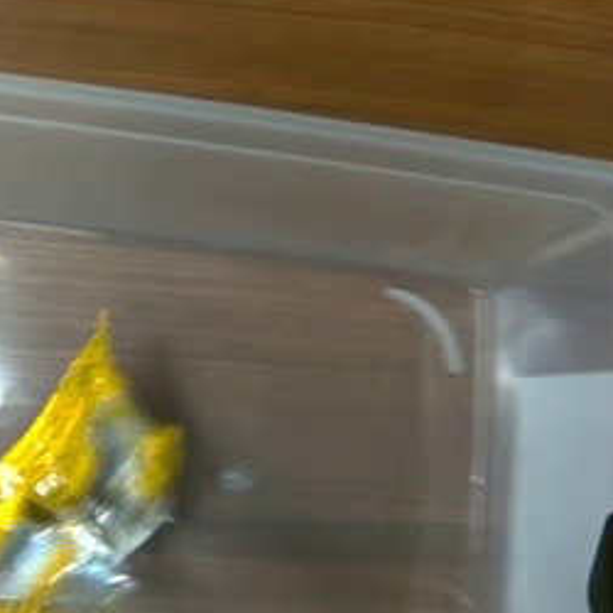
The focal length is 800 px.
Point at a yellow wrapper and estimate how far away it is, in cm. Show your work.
Position in the image: (20, 555)
Edge pixels: (1, 462), (121, 559)
Size in the image = √((121 - 1)² + (559 - 462)²) = 154 px
Physical size ≈ 4.8 cm
Distance = focal length · physical size / size in the image = 800 · 4.8 / 154 = 24.9 cm
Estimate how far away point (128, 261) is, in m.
0.290
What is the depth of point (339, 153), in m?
0.207
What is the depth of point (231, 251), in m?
0.291
